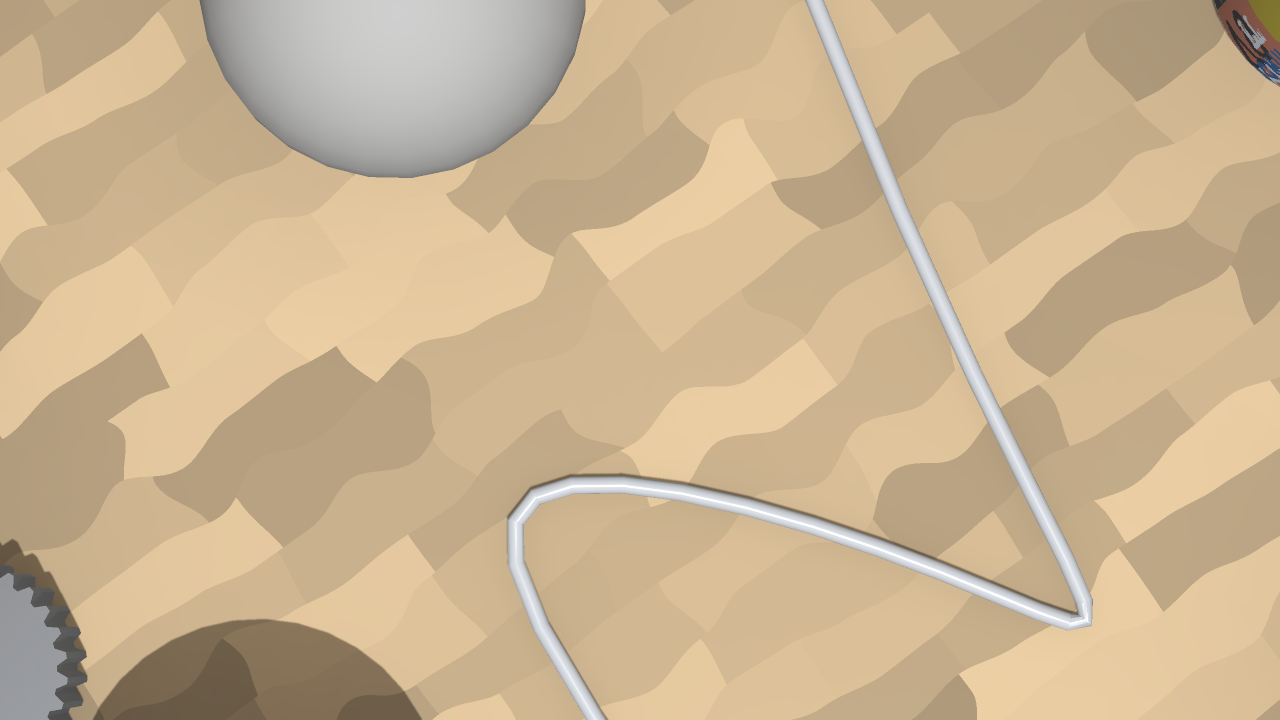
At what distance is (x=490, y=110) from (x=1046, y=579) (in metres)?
0.134

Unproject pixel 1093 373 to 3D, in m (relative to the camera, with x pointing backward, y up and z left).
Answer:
(-0.635, -0.002, -0.082)

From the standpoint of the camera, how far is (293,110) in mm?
588

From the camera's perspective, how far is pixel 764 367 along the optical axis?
635 mm

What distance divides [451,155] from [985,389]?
0.108m

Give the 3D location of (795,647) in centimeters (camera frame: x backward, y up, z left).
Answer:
(-63.1, -5.2, -2.8)

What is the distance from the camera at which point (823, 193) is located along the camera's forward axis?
2.091 feet

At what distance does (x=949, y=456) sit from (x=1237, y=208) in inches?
2.72

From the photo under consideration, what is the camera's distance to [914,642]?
63.1cm

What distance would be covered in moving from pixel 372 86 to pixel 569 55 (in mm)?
39

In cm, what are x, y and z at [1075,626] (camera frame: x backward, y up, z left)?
(-62.9, -4.8, -7.8)

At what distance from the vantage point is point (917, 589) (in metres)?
0.632

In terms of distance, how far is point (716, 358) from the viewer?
0.635 meters

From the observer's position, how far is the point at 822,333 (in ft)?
2.085

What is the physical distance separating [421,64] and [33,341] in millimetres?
104

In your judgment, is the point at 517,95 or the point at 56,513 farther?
the point at 56,513

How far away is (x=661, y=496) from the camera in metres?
0.631

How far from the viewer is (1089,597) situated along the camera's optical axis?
0.629 metres

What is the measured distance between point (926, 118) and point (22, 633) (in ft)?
0.610
